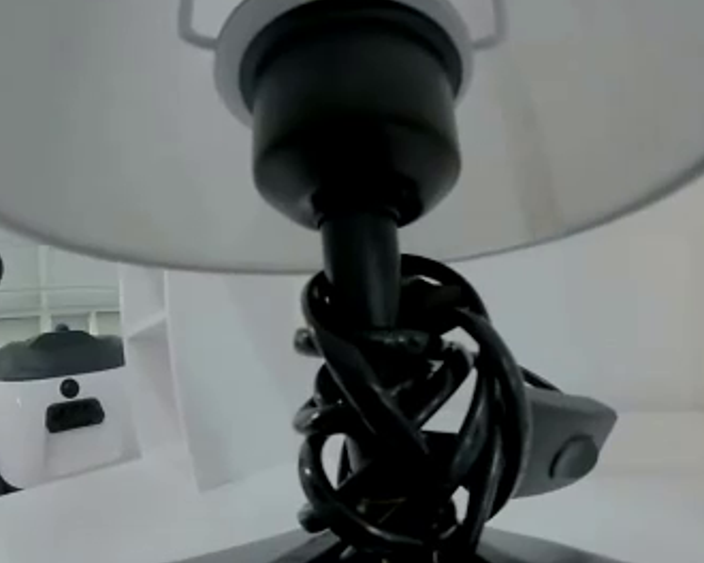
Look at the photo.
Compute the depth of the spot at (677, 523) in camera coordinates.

About 16 centimeters.

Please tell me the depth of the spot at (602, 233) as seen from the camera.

I'd say 34 centimeters.

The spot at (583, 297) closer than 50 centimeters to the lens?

yes

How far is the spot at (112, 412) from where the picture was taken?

About 85 centimeters from the camera.

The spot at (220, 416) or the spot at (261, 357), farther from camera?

The spot at (261, 357) lies farther out.

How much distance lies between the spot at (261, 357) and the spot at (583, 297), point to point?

They're about 50 centimeters apart.

